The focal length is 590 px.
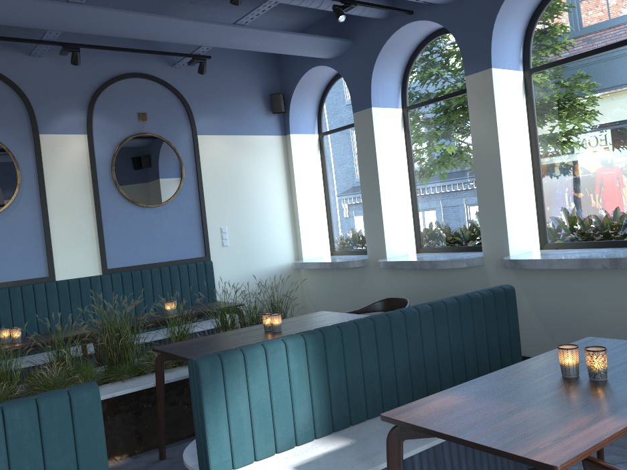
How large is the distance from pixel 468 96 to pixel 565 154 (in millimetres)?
1008

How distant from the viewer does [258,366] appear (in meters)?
2.62

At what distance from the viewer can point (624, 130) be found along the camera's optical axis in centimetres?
487

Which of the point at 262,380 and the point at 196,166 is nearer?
the point at 262,380

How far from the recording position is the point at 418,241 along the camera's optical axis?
22.3ft

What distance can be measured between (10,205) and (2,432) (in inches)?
176

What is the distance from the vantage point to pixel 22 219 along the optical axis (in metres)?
5.97

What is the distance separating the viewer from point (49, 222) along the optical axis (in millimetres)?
6121

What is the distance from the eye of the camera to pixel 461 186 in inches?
247

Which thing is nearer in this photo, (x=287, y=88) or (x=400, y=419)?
(x=400, y=419)

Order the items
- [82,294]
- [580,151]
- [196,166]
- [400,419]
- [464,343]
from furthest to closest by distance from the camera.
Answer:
[196,166]
[82,294]
[580,151]
[464,343]
[400,419]

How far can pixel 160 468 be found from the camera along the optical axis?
3.80m

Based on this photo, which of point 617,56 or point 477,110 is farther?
point 477,110

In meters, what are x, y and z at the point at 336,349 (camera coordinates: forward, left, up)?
(2.88, -0.11, -0.56)

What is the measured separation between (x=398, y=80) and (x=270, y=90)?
188 cm

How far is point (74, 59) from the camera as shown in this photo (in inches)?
228

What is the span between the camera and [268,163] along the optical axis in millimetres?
7745

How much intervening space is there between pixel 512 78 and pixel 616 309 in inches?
88.6

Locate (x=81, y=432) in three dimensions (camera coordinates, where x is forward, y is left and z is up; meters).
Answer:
(2.16, 0.85, -0.72)

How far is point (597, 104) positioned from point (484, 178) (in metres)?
1.10

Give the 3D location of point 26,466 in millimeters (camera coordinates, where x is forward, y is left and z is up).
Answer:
(2048, 998, -805)

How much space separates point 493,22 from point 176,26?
9.41ft

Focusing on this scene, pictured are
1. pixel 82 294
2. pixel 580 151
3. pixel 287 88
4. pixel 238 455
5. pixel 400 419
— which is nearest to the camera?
pixel 400 419
